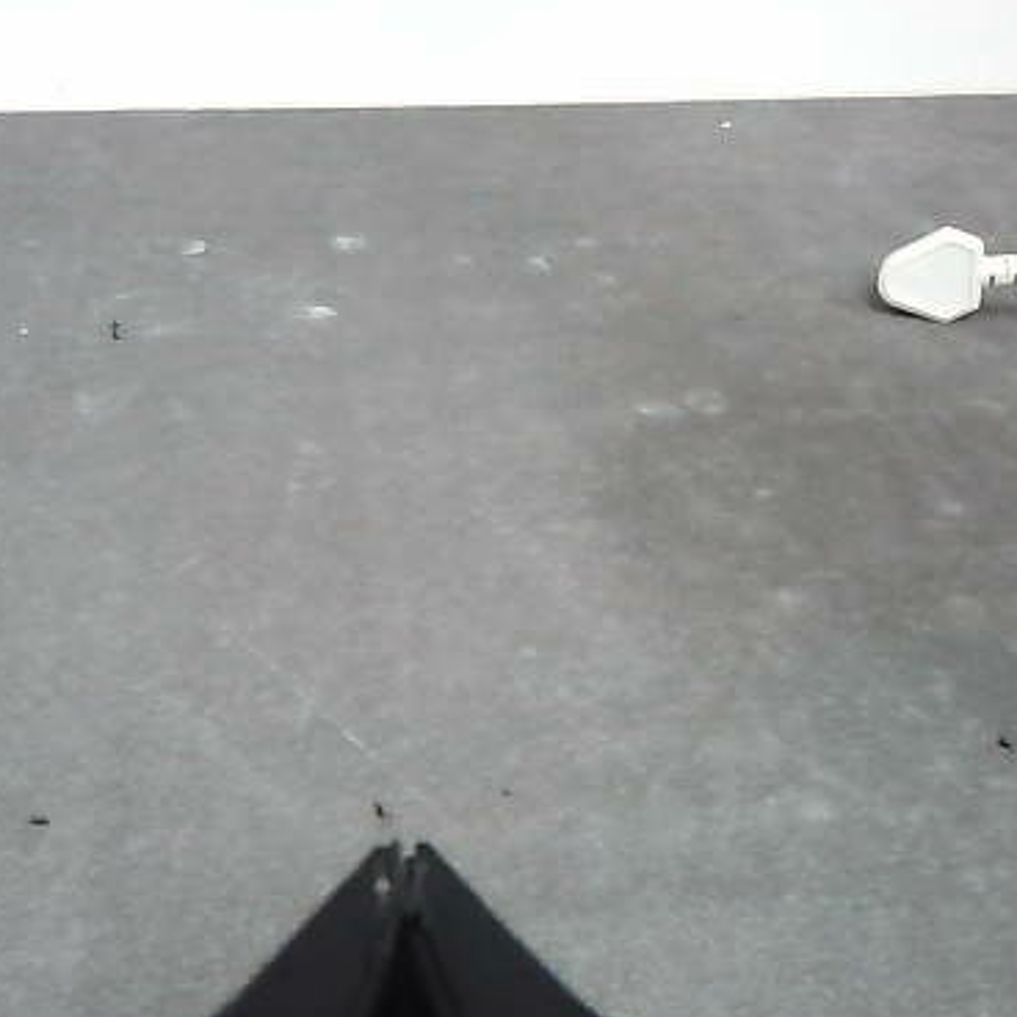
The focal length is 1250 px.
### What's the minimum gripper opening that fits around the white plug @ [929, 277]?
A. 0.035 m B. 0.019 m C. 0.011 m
A

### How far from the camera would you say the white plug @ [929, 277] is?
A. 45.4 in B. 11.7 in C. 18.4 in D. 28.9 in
C

